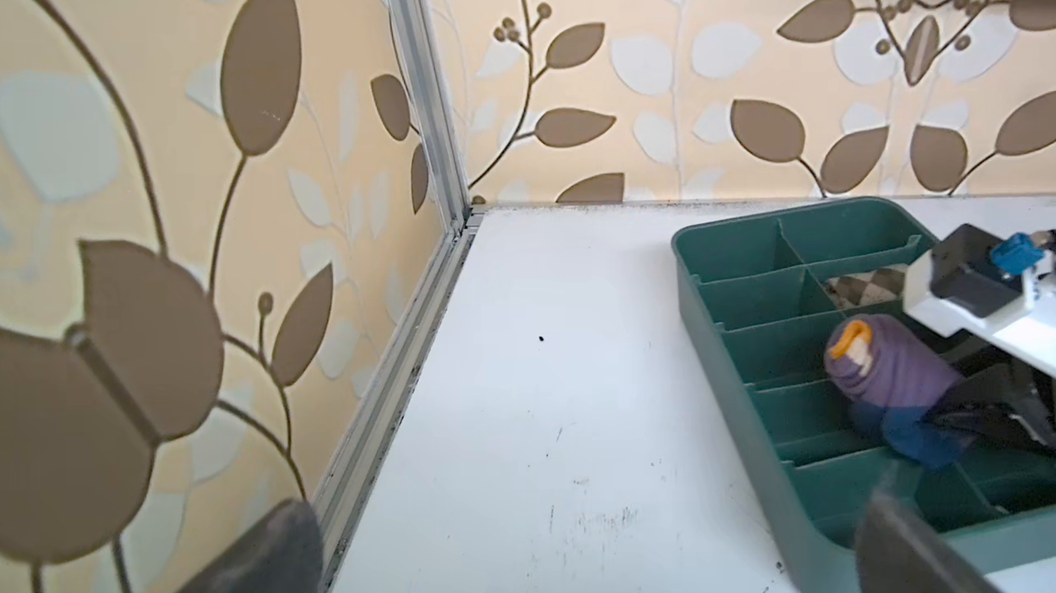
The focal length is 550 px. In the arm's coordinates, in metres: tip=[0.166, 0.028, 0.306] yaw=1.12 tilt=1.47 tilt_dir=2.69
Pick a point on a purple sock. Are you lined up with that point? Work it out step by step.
Purple sock: pixel (892, 366)
Going straight down, the gripper lands: below the image
Gap right in the image ≈ 0.178 m
Gap up in the image ≈ 0.181 m
Image right, in the arm's axes = (cos(yaw), sin(yaw)) = (cos(1.12), sin(1.12)) = (0.436, 0.900)
Image up, in the arm's axes = (-sin(yaw), cos(yaw)) = (-0.900, 0.436)
Move = gap right × image right + gap up × image up = 0.178 × (0.436, 0.900) + 0.181 × (-0.900, 0.436) = (-0.085, 0.239) m
Goal = tip + move = (0.166, 0.028) + (-0.085, 0.239) = (0.081, 0.267) m
Distance to move = √((-0.085)² + 0.239²) = 0.254 m
Lined up (within 0.02 m)? 0.254 ≥ 0.02, so no
